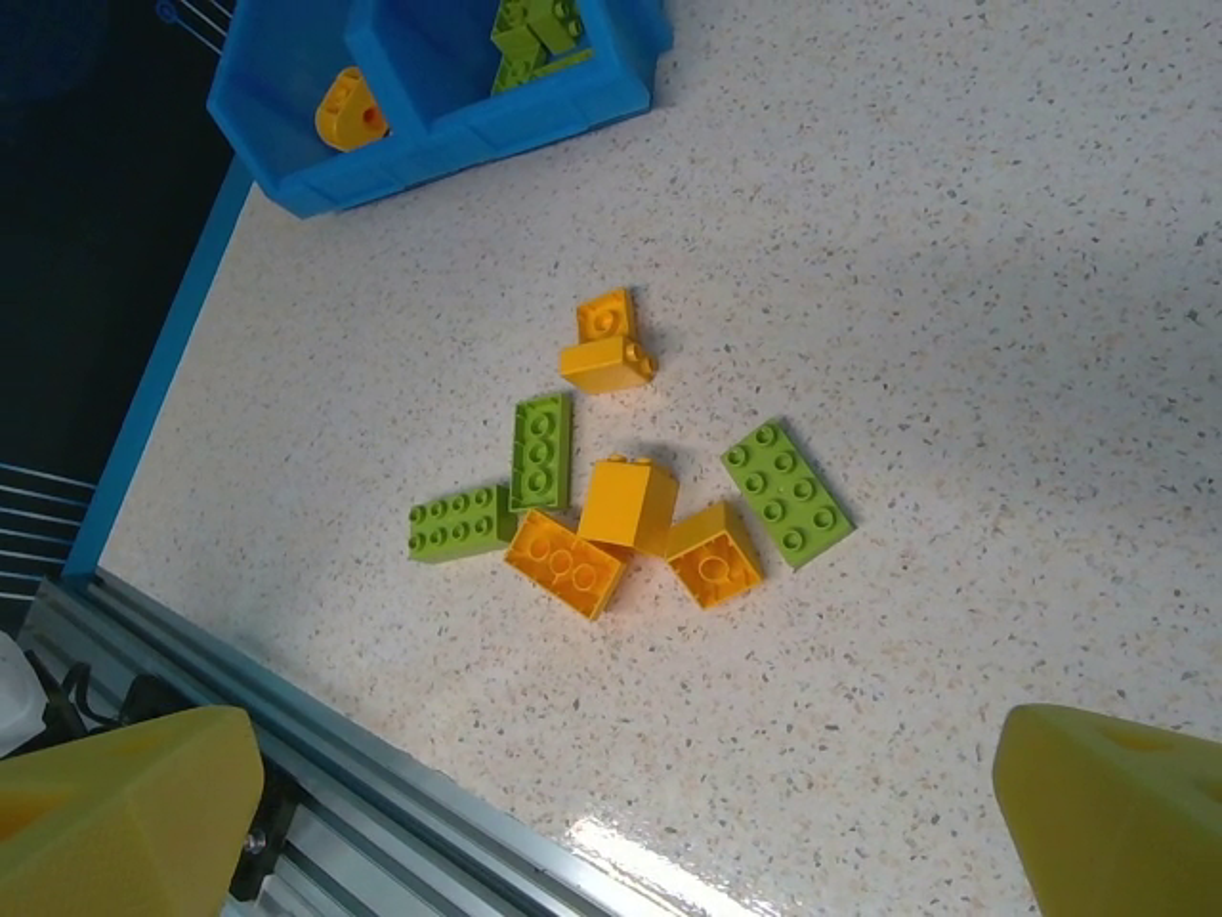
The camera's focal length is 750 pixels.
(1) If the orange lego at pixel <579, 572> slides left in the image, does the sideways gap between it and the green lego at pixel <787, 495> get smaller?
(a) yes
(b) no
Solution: (b) no
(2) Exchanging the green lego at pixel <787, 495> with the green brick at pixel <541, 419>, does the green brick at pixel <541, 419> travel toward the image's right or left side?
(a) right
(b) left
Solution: (a) right
